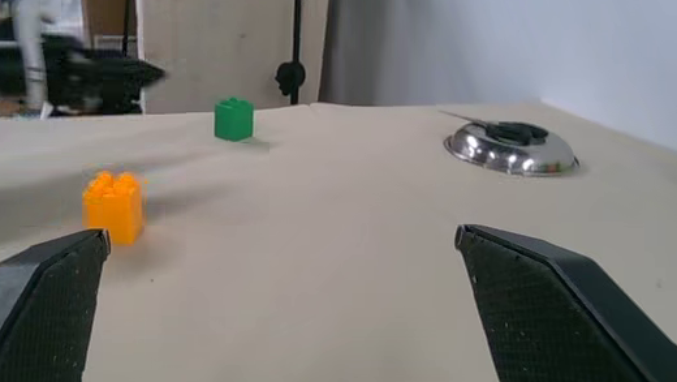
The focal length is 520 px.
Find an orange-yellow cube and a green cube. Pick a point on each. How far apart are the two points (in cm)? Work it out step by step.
Orange-yellow cube: at (115, 201), depth ≈ 35.0 cm
Green cube: at (233, 114), depth ≈ 58.7 cm
Offset in the image plane ≈ 12.1 cm
Depth offset = 58.7 - 35.0 = 23.7 cm
Total distance = √(offset in the image plane² + depth offset²) = √(12.1² + 23.7²) = 26.6 cm
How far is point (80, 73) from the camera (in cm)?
42.9
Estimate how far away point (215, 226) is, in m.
0.408
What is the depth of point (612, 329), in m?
0.064
